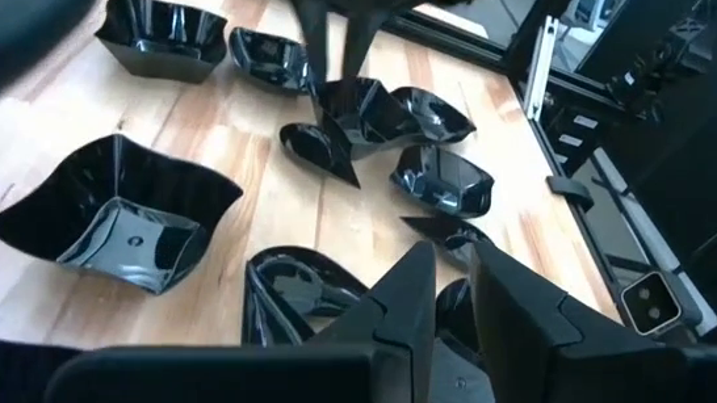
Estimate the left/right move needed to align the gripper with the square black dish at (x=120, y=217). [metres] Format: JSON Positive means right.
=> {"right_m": -0.189}
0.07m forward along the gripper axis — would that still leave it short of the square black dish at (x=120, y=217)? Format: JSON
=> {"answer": true}
